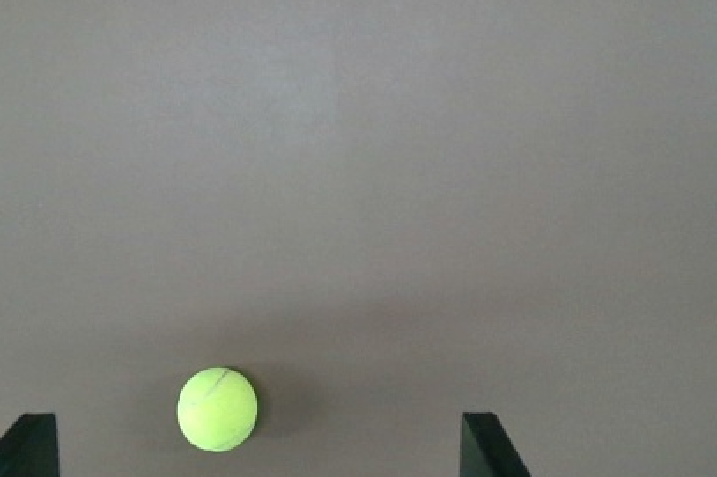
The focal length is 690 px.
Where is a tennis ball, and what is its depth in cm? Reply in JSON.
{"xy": [219, 398], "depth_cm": 55.5}
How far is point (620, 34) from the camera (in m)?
0.583
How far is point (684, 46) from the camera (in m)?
0.582
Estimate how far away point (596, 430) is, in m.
0.583
